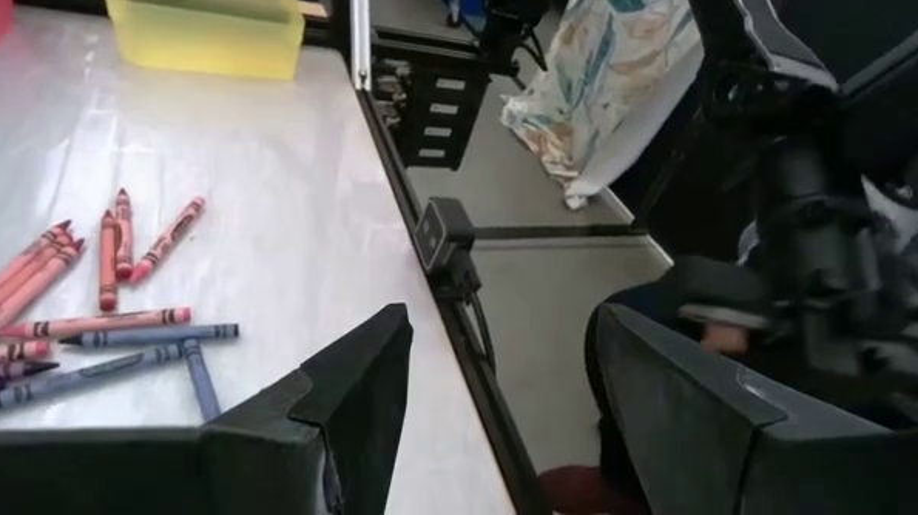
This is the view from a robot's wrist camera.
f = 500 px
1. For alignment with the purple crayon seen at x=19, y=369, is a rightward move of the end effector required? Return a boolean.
False
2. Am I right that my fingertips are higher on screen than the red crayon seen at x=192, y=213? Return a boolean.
False.
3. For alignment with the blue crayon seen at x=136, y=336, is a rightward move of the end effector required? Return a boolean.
False
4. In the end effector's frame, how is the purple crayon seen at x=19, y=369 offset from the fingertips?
The gripper should go 234 mm left, 91 mm down and 118 mm forward.
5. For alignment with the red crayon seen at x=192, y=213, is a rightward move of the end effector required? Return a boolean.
False
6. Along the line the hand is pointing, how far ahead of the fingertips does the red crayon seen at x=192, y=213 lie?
259 mm ahead.
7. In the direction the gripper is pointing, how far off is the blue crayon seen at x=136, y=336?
152 mm in the pointing direction.
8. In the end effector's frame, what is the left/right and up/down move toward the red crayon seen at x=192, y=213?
The alignment correction needed for the red crayon seen at x=192, y=213 in the gripper's own frame is 209 mm left and 50 mm down.
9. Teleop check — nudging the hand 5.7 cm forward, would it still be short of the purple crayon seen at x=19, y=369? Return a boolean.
True
